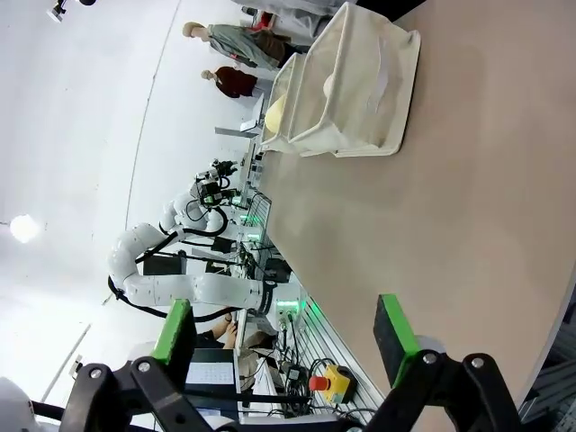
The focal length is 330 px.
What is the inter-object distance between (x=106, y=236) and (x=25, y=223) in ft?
4.618

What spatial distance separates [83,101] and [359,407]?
526.6 centimetres

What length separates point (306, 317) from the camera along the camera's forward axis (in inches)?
43.19

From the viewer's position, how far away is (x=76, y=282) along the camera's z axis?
4169 millimetres

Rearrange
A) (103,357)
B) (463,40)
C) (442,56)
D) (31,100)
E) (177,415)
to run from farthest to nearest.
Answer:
(31,100) > (103,357) > (442,56) > (463,40) > (177,415)

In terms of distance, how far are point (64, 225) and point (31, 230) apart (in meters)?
0.588

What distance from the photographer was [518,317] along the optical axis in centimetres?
22.8

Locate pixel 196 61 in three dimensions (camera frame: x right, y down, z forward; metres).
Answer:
(-1.448, -2.525, 4.592)

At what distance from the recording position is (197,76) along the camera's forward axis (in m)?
4.612

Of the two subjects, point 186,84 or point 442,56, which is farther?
point 186,84

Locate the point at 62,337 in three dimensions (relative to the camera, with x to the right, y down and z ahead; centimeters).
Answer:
(-294.4, 149.4, 336.0)

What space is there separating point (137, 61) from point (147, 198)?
2187mm

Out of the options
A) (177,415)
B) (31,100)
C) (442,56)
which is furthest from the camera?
(31,100)

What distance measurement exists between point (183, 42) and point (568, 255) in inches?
218.03

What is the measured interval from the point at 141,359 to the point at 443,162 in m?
0.385

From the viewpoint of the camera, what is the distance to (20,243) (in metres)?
3.824

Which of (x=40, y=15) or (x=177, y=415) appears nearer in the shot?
(x=177, y=415)

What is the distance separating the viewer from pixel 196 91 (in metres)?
4.623

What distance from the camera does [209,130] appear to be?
184.95 inches

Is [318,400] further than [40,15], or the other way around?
[40,15]

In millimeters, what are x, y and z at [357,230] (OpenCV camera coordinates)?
(121, 15, 568)

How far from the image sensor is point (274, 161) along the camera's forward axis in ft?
8.470

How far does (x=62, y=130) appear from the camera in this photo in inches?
157.13
